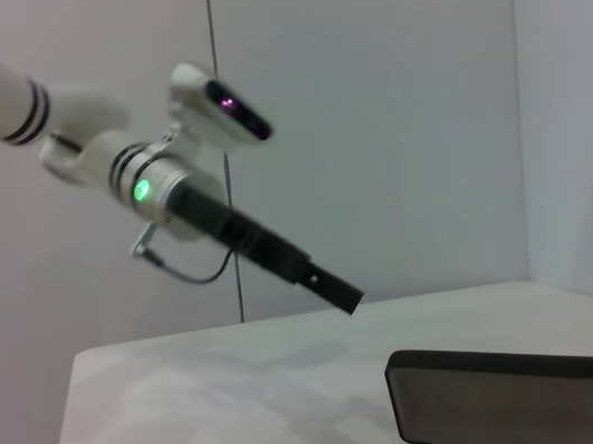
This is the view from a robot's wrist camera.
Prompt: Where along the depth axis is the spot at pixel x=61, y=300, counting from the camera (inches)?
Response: The camera is 33.9 in from the spot at pixel x=61, y=300.

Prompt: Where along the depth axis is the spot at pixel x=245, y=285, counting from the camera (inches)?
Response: Roughly 35.5 in.

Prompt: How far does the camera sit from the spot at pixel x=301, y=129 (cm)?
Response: I'd estimate 88.6 cm.

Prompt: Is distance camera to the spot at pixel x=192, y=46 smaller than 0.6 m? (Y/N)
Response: N

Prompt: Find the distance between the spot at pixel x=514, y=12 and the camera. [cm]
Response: 92.2 cm from the camera.

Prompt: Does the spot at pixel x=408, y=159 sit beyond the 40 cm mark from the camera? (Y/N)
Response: Y

